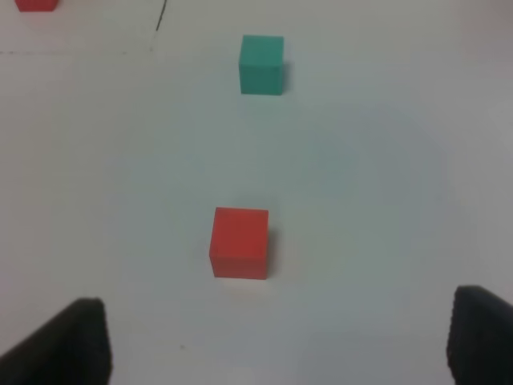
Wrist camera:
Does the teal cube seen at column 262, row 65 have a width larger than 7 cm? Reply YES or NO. NO.
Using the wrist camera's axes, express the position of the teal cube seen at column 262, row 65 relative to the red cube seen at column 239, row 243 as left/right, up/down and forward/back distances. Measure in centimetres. Right by 2 cm, then up by 16 cm, then forward by 11 cm.
